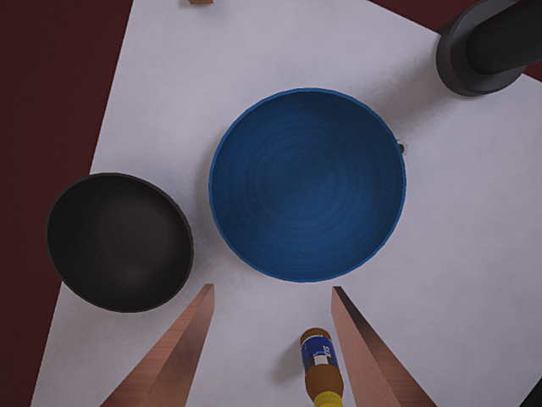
<question>Which is at less depth: the spot at (244, 176) or the spot at (185, 337)? Answer in a sentence.</question>
<answer>The spot at (185, 337) is closer.</answer>
<question>I want to know how far the bowl at (306, 185) is from the camera. Tell me briefly.</question>
<answer>Looks like 32.7 cm.</answer>
<question>Judging by depth only, is the spot at (524, 308) nearer to the viewer than the bottle at (321, 369)? Write 1 for yes and 0 for no.</question>
<answer>0</answer>
